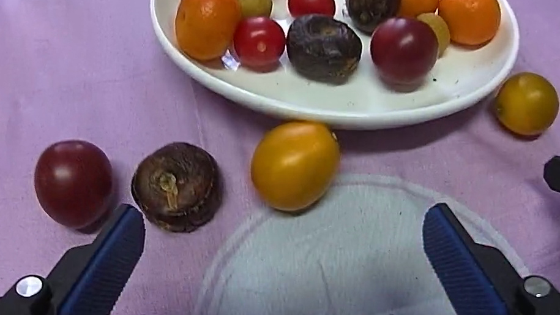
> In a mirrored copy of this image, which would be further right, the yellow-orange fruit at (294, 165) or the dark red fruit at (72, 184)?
the dark red fruit
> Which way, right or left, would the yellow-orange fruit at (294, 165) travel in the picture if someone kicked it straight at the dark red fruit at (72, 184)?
left
